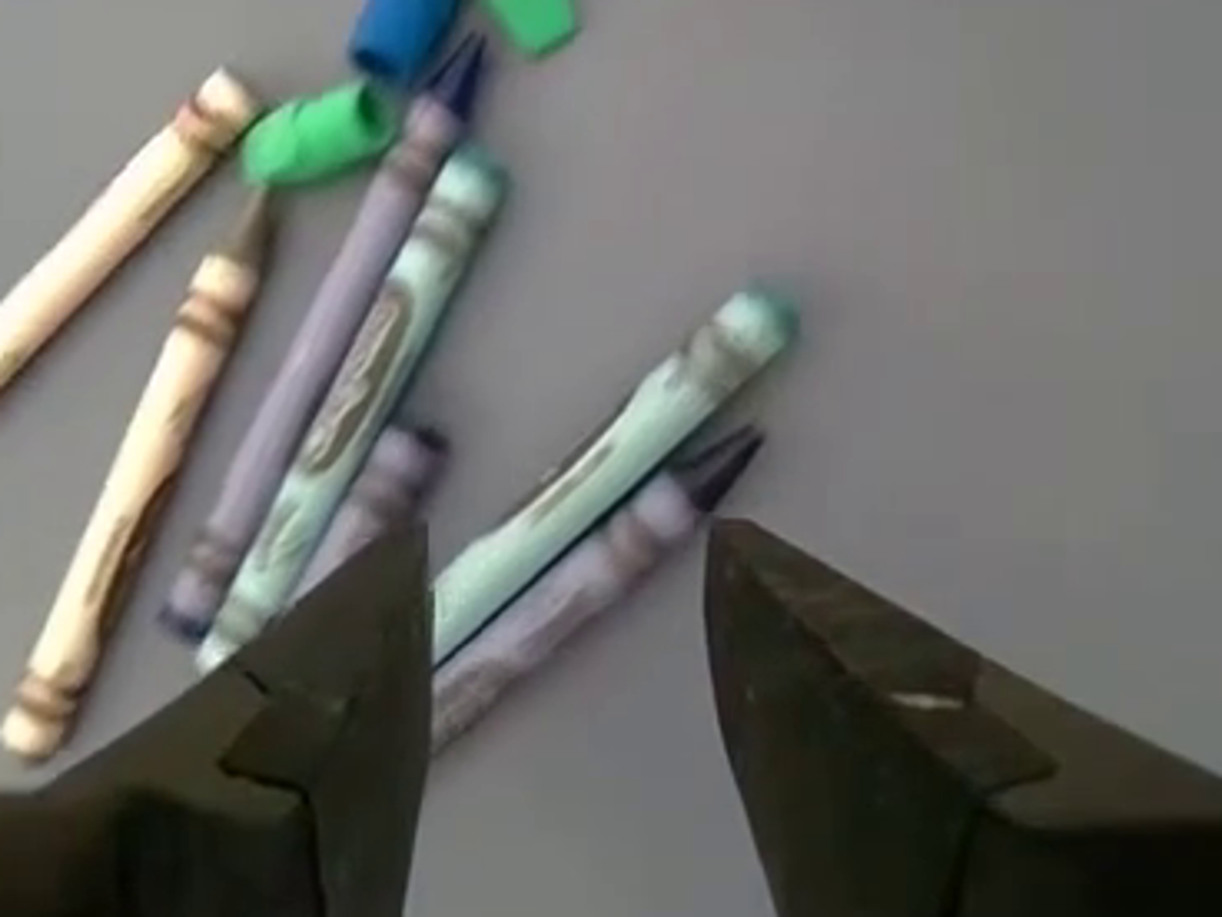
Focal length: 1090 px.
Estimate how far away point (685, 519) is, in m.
0.132
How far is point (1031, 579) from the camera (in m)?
0.125
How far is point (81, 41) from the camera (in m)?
0.168
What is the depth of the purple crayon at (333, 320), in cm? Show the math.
True span ≈ 9.0 cm
Endpoints: (175, 628), (479, 37)
Span in pixels = √((479 - 175)² + (628 - 37)²) = 665 px
Distance = focal length · true span / span in pixels = 1090 · 9.0 / 665 = 14.8 cm
